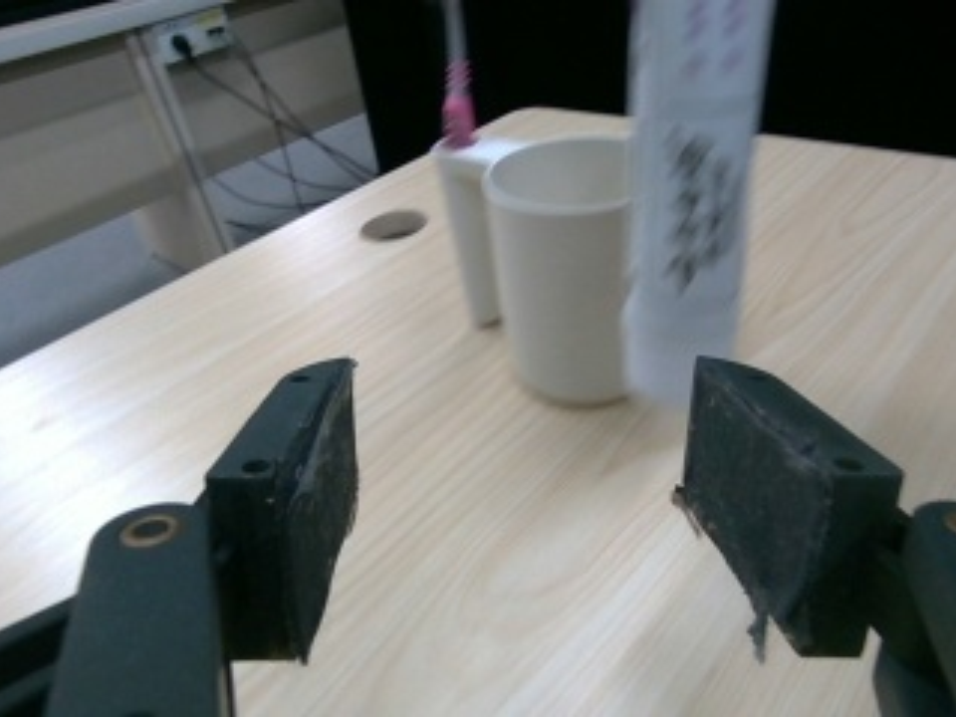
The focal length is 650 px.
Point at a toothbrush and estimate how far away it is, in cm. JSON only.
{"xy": [455, 109], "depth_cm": 28.8}
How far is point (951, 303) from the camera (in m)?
0.310
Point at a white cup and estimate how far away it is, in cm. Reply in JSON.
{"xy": [539, 225], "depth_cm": 23.5}
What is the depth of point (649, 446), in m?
0.265
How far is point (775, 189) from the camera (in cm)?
43.0
